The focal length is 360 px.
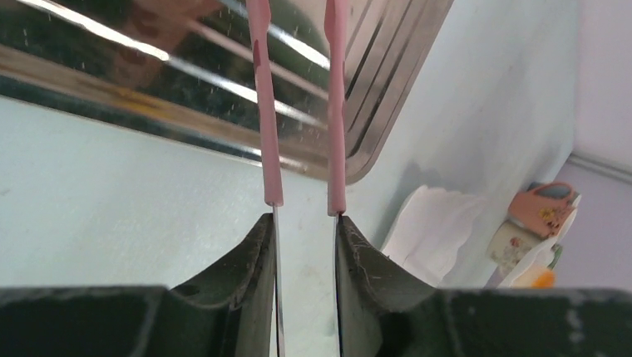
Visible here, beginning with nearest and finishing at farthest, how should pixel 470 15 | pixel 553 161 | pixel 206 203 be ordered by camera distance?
1. pixel 206 203
2. pixel 470 15
3. pixel 553 161

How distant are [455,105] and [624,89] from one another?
1.460ft

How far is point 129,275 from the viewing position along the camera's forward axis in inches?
9.41

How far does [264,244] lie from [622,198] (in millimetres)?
1084

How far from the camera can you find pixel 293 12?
0.235m

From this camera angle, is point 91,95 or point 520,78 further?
point 520,78

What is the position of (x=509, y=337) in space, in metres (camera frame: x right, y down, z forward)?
(0.017, 0.014, 0.032)

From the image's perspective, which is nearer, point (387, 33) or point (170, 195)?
point (170, 195)

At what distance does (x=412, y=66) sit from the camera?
1.082 ft

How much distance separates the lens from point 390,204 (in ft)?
1.395

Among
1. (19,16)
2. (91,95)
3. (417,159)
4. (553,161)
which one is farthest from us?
(553,161)

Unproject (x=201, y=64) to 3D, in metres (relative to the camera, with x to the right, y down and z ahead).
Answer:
(-0.068, -0.068, 0.210)

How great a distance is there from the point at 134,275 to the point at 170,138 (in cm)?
10.4

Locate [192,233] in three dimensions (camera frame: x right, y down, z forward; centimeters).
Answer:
(-9.0, 4.0, 25.9)

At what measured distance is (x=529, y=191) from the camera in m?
0.748

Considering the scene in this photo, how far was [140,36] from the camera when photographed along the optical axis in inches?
7.22

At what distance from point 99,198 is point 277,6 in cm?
16.0

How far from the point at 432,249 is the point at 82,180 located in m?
0.489

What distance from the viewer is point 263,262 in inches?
3.65

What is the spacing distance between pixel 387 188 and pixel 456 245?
250 mm

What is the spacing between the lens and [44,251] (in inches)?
7.81

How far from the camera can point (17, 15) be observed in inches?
5.91

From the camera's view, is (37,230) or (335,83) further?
(37,230)
